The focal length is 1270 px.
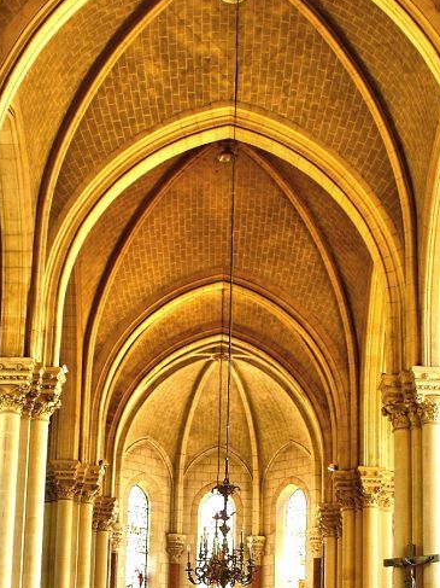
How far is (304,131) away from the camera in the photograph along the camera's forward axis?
23.8 metres

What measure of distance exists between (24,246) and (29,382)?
231cm

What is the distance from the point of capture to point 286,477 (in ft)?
131

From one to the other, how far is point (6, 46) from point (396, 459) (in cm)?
894

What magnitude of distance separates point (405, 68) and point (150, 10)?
4.25 m

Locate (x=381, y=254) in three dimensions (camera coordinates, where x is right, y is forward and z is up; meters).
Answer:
(2.86, 22.62, 0.70)

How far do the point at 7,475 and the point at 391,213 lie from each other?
8.30 m

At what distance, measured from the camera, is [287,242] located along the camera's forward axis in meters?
29.0

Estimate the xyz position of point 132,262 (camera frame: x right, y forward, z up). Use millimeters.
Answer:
(-2008, 29184, 712)

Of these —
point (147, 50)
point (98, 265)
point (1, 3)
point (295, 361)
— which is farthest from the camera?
point (295, 361)

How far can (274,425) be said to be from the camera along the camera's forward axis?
132 feet

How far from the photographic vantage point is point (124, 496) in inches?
1548

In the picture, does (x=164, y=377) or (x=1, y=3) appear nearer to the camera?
(x=1, y=3)

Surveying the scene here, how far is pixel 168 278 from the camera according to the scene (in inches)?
1195

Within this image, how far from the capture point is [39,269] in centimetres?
2129

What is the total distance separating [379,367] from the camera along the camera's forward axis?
27.8 meters

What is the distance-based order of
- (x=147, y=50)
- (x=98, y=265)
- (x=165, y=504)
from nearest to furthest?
(x=147, y=50), (x=98, y=265), (x=165, y=504)

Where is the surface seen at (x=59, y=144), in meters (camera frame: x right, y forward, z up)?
(-2.65, 21.29, 2.47)

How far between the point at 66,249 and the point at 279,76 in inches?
196

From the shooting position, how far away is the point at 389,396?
2080cm

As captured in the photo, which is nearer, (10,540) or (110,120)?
(10,540)

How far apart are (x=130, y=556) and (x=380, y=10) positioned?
23.7 m
